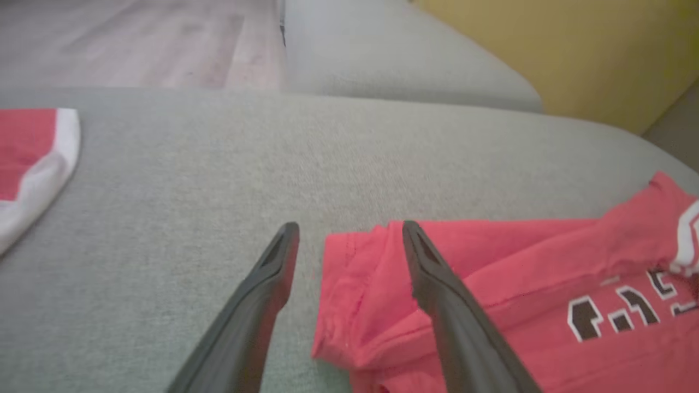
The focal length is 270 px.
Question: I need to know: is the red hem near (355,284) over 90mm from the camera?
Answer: Yep.

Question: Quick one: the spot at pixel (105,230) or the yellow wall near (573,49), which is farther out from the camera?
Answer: As for the yellow wall near (573,49) and the spot at pixel (105,230), the farther away is the yellow wall near (573,49).

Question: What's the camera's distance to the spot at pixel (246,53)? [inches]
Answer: Relative to the camera, the spot at pixel (246,53) sits at a depth of 53in.

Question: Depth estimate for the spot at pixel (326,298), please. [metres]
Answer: The camera is separated from the spot at pixel (326,298) by 0.14m.

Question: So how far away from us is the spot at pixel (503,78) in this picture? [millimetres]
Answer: The camera is separated from the spot at pixel (503,78) by 599mm.

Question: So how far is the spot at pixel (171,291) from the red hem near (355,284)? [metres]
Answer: Going straight from the spot at pixel (171,291) to the red hem near (355,284) covers 0.09m.

